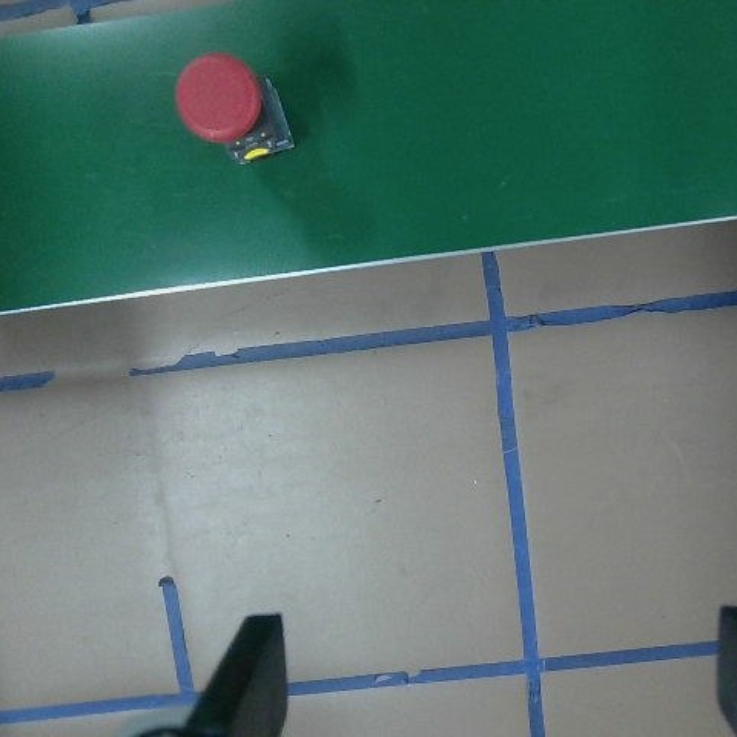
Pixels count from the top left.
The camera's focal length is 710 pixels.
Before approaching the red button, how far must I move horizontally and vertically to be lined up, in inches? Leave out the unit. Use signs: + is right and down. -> (-4.6, -6.5)
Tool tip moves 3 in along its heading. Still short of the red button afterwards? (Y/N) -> Y
